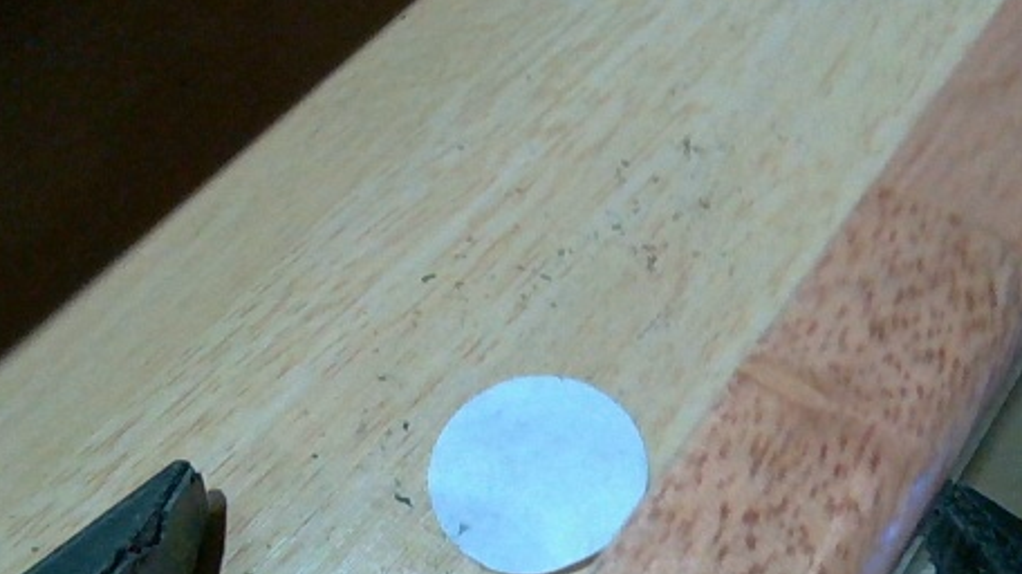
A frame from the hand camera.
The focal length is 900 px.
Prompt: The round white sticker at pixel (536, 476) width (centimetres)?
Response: 2.4

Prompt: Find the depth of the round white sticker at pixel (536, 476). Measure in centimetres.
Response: 10.2

